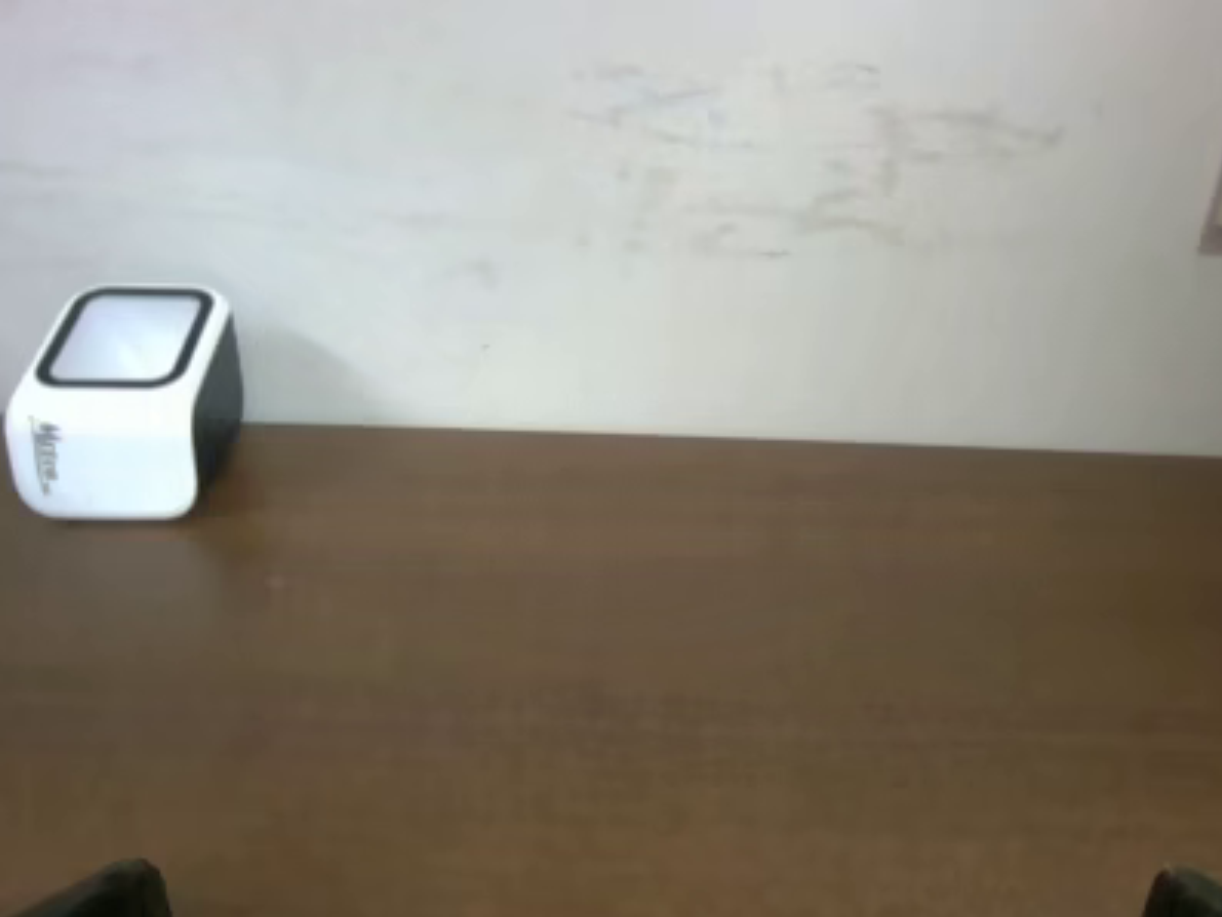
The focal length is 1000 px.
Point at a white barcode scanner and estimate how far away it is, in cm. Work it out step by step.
Position in the image: (121, 420)
Endpoints: (10, 403), (241, 403)
Size in pixels = 241 - 10 = 231 px
True size ~ 11.7 cm
Distance from the camera = focal length * true size / size in pixels = 1000 * 11.7 / 231 = 50.6 cm
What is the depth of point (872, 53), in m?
0.534
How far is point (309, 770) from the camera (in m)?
0.355
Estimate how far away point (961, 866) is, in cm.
32.5
